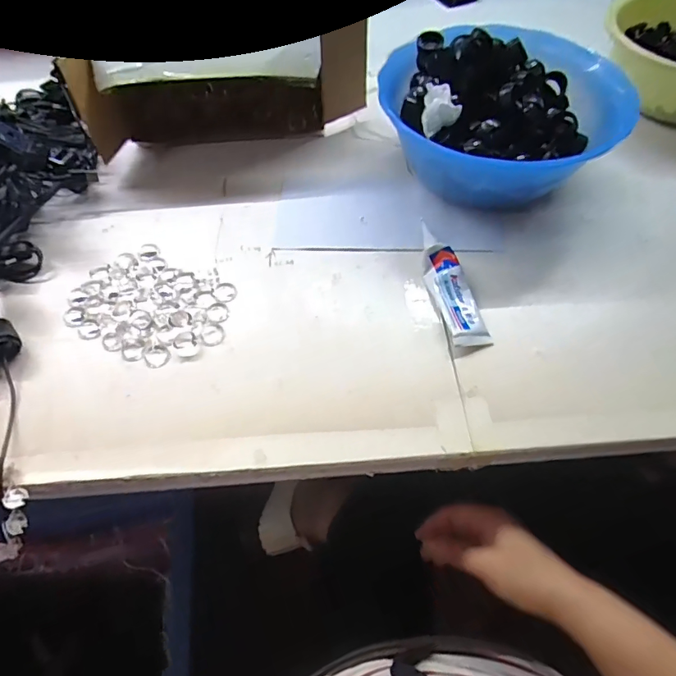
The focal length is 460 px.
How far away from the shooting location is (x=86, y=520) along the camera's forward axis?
60.2 cm

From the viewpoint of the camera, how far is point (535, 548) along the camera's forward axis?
36.2 cm

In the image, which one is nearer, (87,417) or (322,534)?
(87,417)

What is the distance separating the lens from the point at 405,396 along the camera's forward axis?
0.384 m

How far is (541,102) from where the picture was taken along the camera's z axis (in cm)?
49.8

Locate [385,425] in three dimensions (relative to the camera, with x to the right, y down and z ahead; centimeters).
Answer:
(3.9, 7.0, 37.3)

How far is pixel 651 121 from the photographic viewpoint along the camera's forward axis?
0.558m

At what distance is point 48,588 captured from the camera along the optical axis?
828mm

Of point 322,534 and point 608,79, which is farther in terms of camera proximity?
point 322,534

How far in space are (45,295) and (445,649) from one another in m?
0.497

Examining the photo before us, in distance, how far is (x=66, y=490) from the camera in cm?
35.8

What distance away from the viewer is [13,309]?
45.3 cm

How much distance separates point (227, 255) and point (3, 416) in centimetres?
24.0

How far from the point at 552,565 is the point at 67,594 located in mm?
861

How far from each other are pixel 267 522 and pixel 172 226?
14.66 inches

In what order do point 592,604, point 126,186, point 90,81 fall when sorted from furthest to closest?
1. point 126,186
2. point 90,81
3. point 592,604

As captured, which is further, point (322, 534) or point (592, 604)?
point (322, 534)

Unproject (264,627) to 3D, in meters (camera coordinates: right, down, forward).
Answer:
(-0.087, 0.343, 0.550)

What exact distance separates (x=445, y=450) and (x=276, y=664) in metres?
0.371

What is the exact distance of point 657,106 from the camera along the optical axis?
0.548m

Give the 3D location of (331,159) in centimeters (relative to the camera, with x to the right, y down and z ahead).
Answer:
(-0.7, -21.2, 55.0)

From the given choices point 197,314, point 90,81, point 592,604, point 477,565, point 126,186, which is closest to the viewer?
point 592,604

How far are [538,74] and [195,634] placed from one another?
2.331 ft
